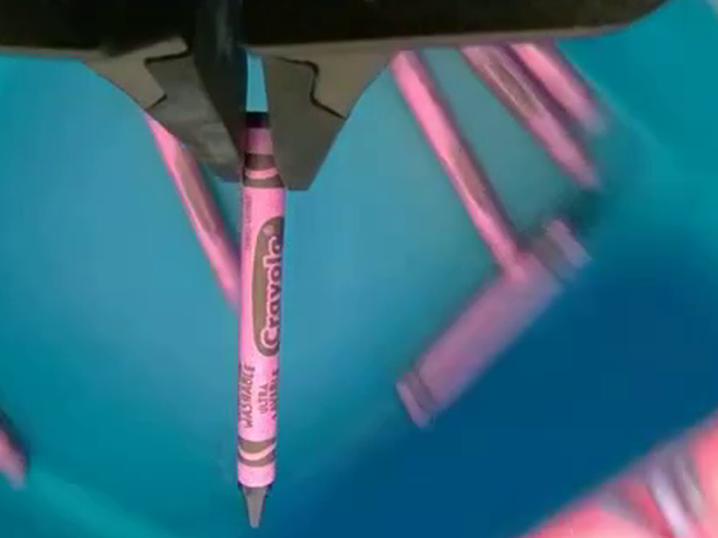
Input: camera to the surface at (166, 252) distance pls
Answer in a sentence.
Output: The z-distance from the camera to the surface at (166, 252) is 17.3 cm.
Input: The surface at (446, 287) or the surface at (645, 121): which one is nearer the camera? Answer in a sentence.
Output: The nearer to the camera, of the surface at (446, 287) and the surface at (645, 121), is the surface at (645, 121).
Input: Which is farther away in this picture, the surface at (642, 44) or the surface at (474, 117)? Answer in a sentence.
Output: Of the surface at (642, 44) and the surface at (474, 117), the camera is farther from the surface at (474, 117).
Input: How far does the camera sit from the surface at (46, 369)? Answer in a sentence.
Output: The depth of the surface at (46, 369) is 19.1 cm.
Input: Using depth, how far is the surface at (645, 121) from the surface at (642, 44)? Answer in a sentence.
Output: The actual distance between the surface at (645, 121) and the surface at (642, 44) is close to 3.3 cm.
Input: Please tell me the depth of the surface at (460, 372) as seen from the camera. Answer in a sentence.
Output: The z-distance from the camera to the surface at (460, 372) is 18.4 cm.
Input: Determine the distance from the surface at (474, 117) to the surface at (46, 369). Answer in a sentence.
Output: Measured point to point, the surface at (474, 117) and the surface at (46, 369) are 16.4 cm apart.
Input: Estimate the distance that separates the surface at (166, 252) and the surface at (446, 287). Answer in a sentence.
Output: The direct distance between the surface at (166, 252) and the surface at (446, 287) works out to 8.8 cm.
